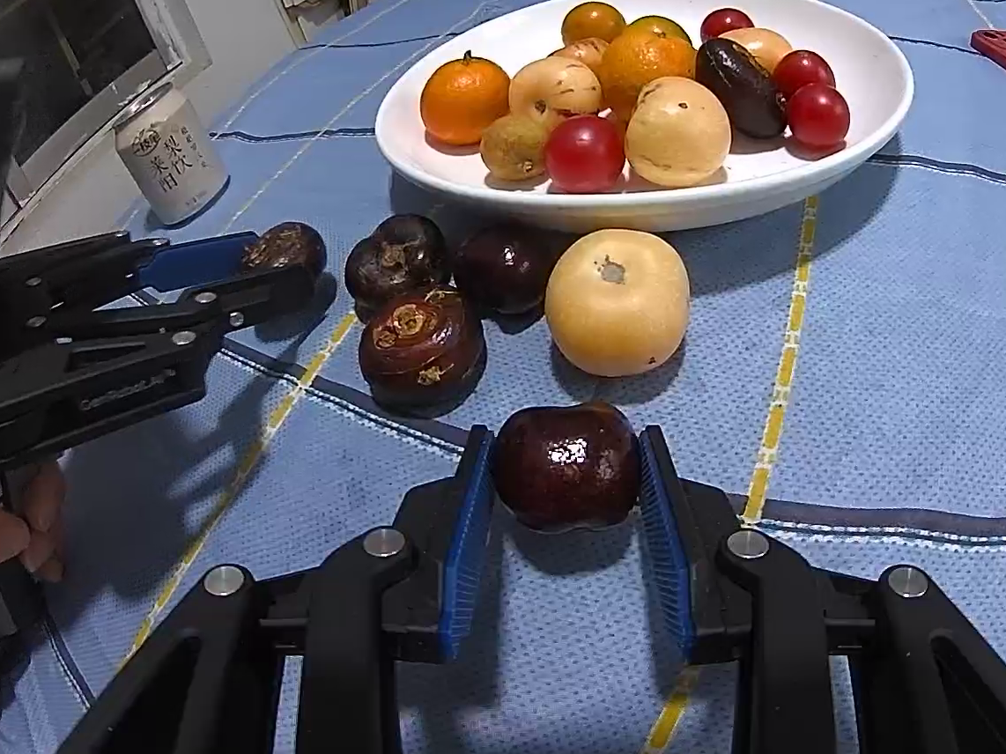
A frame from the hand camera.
Input: A guess about which side of the red phone at [997, 48] the tan round fruit at [616, 294] is on turned out correct. Which side was guessed, right or left?
(A) left
(B) right
Output: A
Input: To stretch a string straight from the camera to one object, which needs the shorter string, the red phone at [997, 48] or the tan round fruit at [616, 294]?
(A) the tan round fruit
(B) the red phone
Output: A
Input: Which direction would be a mistaken instruction for sliding from the tan round fruit at [616, 294] over to the red phone at [997, 48] in this image, left or right?
(A) left
(B) right
Output: A
